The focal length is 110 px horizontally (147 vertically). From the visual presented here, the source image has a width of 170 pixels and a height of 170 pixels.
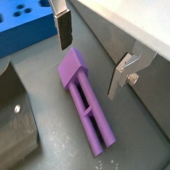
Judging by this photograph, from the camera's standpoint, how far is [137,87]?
23.7cm

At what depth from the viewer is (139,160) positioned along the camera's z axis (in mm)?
189

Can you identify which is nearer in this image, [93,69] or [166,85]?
[166,85]

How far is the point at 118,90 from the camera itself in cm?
24.6

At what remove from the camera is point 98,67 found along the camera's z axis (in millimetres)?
272

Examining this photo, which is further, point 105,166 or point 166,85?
point 166,85

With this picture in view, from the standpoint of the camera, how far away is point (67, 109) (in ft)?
0.720

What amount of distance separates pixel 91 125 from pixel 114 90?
7.5 cm

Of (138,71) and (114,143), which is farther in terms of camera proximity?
(138,71)

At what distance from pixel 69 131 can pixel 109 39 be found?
0.197m

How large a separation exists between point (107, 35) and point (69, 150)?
228 millimetres

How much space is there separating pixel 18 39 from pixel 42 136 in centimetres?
19.2

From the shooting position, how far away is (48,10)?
278 mm

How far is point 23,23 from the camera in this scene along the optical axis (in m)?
0.250

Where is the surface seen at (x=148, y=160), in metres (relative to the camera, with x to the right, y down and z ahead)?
(0.110, 0.099, 0.189)

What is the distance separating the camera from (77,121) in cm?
21.1

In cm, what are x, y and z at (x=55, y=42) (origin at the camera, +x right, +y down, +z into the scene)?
(-8.4, -9.1, 30.3)
